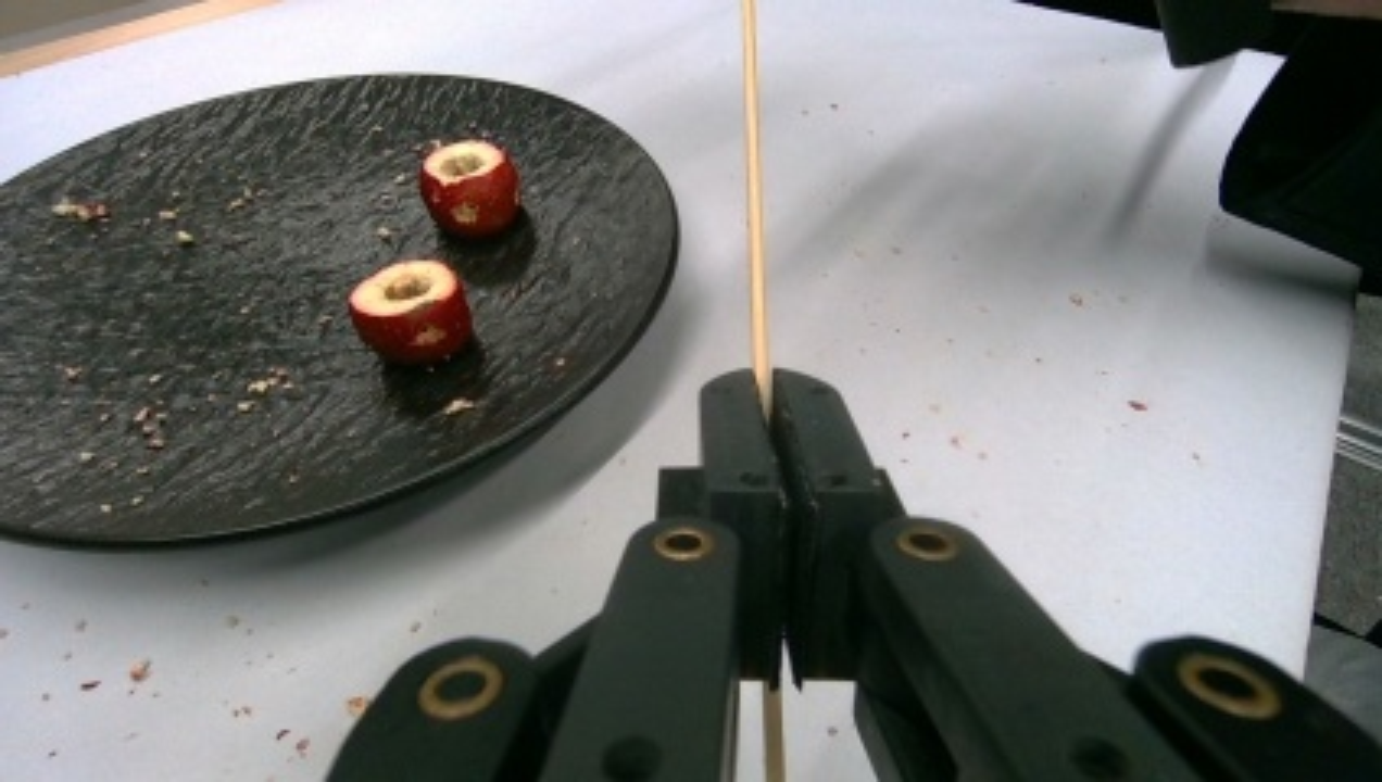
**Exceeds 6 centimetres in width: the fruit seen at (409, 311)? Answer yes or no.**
no

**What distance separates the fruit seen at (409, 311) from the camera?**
17.2 centimetres

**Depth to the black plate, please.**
16.9 centimetres

